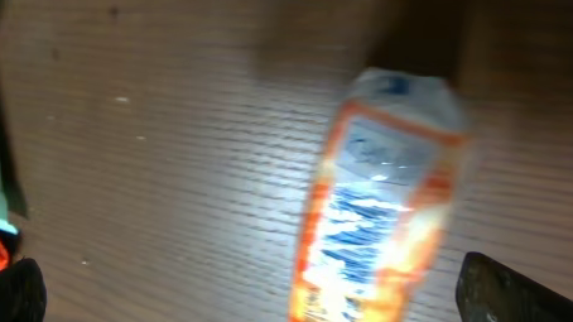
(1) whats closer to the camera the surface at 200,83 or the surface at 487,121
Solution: the surface at 487,121
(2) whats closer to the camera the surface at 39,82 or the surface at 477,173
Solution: the surface at 477,173
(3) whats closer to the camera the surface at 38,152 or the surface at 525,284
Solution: the surface at 525,284
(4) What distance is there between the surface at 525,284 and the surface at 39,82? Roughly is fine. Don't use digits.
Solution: one hundred ninety-one millimetres
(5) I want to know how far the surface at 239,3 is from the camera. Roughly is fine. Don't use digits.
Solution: one hundred thirty-seven millimetres
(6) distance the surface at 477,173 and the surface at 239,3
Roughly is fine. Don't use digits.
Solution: ninety-six millimetres
